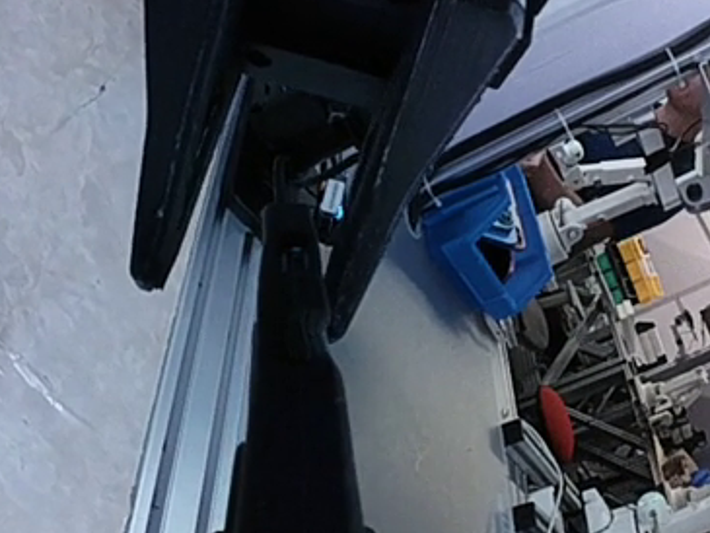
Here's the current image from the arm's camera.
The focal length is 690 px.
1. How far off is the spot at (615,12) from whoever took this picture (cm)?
Maybe 65.8 centimetres.
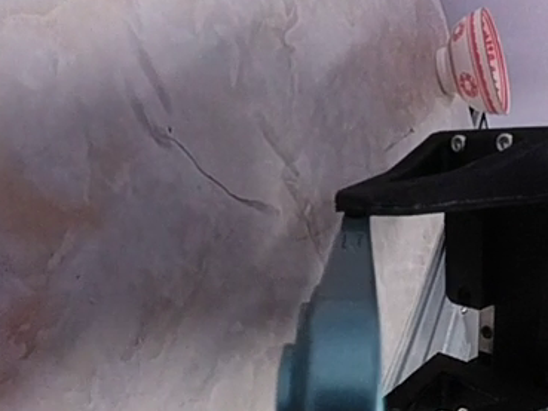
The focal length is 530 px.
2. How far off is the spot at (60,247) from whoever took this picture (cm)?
Maybe 14.0 centimetres.
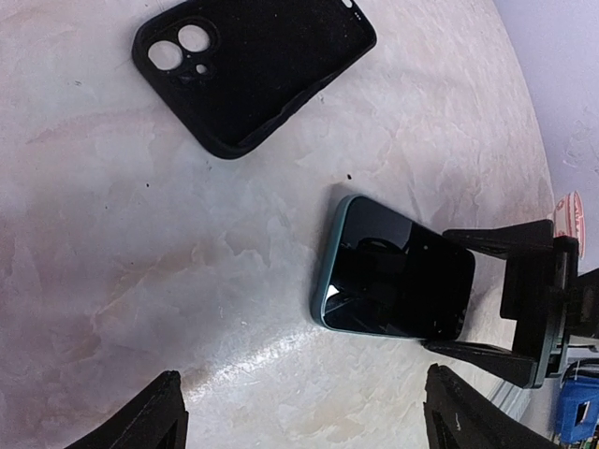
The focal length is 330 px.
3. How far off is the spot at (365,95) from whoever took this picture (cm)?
Maybe 19.9 centimetres.
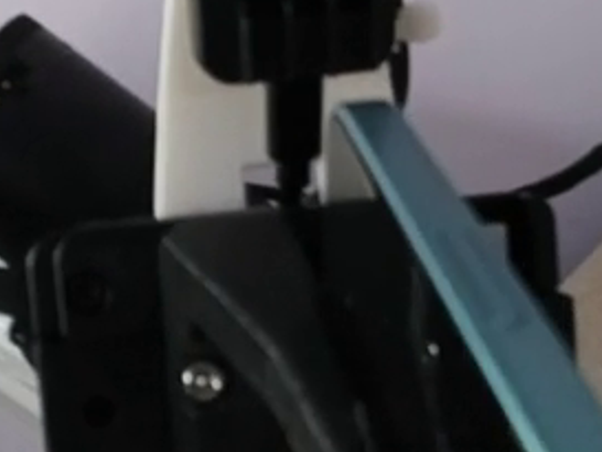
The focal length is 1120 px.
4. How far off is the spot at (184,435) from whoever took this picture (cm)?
Maybe 18.7 centimetres.
